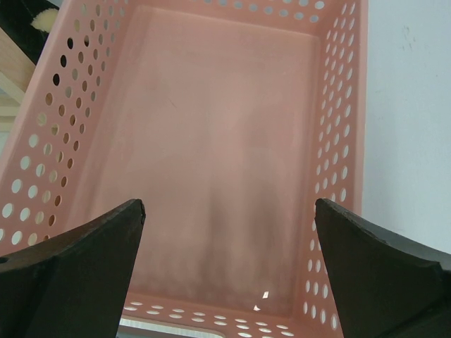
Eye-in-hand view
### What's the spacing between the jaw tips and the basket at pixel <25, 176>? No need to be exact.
Distance is 131 mm.

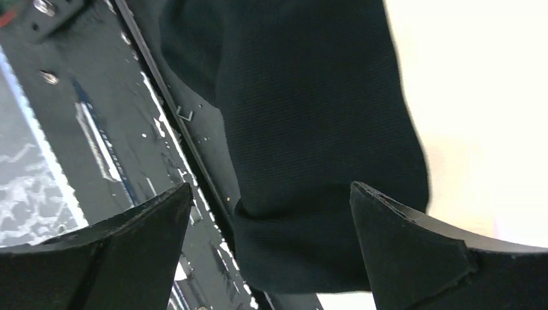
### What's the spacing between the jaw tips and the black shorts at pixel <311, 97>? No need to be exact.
Distance is 61 mm.

